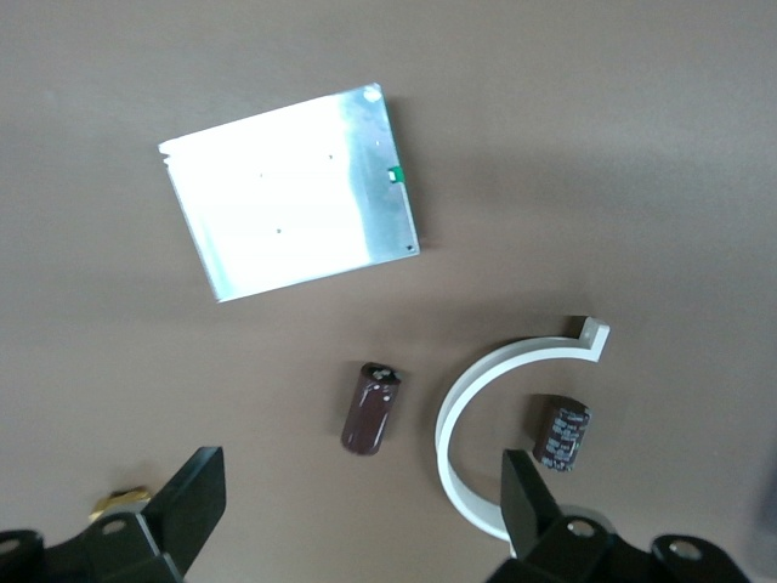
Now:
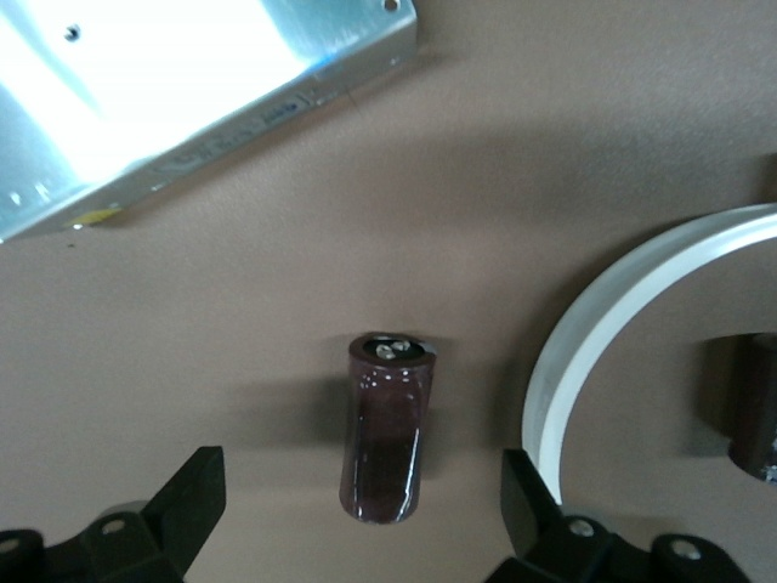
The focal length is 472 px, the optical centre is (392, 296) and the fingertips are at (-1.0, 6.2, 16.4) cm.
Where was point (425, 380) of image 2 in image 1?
[394, 392]
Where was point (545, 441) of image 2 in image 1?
[443, 430]
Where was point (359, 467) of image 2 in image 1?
[354, 427]
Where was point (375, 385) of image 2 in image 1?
[369, 390]
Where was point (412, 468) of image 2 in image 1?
[380, 432]
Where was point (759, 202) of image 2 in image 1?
[562, 335]
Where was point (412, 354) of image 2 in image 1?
[390, 378]
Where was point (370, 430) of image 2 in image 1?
[363, 411]
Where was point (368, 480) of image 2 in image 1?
[357, 434]
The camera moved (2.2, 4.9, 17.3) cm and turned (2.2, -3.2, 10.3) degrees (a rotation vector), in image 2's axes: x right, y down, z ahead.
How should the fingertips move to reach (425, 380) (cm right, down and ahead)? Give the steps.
In image 1: (394, 392)
Lens distortion: small
With the camera's turn undone = (394, 392) rotated by (-2.2, 3.2, -10.3) degrees = (439, 407)
Disparity in y = 407 - 380 = 27 px
Pixels from centre = 407 - 296 = 111 px
Depth = (focal length * move down - pixels from centre * move ahead) / disparity = (472 * 4.9 - 111 * 17.3) / 27 = (2312.8 - 1920.3) / 27 = 392.5 / 27 = 14.5 cm
Right of the camera = (x - centre x) * depth / focal length = (425 - 392) * 14.5 / 472 = 1.0 cm
Down from the camera = (y - centre y) * depth / focal length = (380 - 296) * 14.5 / 472 = 2.6 cm
From the fingertips = (right, down, depth) - fingertips = (1.0, 2.6, 14.5) - (-1.0, 6.2, 16.4) = (2.0, -3.6, -1.9) cm
Between the fingers? no
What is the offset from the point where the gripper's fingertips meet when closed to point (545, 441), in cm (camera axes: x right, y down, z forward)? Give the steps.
In image 1: (443, 430)
Lens distortion: small
With the camera's turn undone = (443, 430) rotated by (-2.2, 3.2, -10.3) degrees = (496, 437)
Disparity in x = 496 - 545 = -49 px
Pixels from centre = 496 - 392 = 104 px
Depth = (focal length * move right - pixels from centre * move ahead) / disparity = (472 * 2.2 - 104 * 17.3) / (-49) = (1038.4 - 1799.2) / (-49) = -760.8 / (-49) = 15.5 cm
Right of the camera = (x - centre x) * depth / focal length = (545 - 392) * 15.5 / 472 = 5.0 cm
Down from the camera = (y - centre y) * depth / focal length = (441 - 296) * 15.5 / 472 = 4.8 cm
From the fingertips = (right, down, depth) - fingertips = (5.0, 4.8, 15.5) - (-1.0, 6.2, 16.4) = (6.0, -1.4, -0.9) cm
Between the fingers? no
